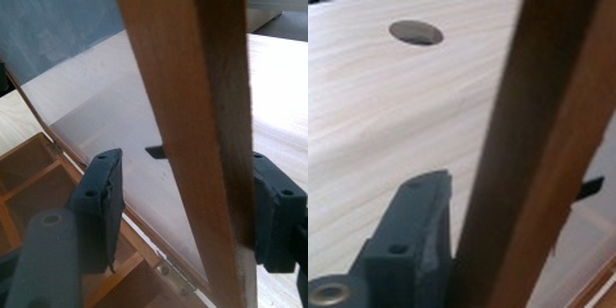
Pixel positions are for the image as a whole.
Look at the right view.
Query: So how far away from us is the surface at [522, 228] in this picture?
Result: From the viewpoint of this photo, the surface at [522, 228] is 2.4 inches away.
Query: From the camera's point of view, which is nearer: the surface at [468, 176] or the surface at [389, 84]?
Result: Between the surface at [468, 176] and the surface at [389, 84], the one closer to the camera is the surface at [468, 176].
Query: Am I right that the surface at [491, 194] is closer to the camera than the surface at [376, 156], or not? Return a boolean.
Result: True
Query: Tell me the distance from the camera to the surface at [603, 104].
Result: The surface at [603, 104] sits 2.1 inches from the camera.
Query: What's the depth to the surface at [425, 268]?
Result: In camera coordinates, the surface at [425, 268] has a depth of 2.9 inches.
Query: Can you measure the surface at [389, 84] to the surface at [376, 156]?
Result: Measured point to point, the surface at [389, 84] and the surface at [376, 156] are 3.5 inches apart.
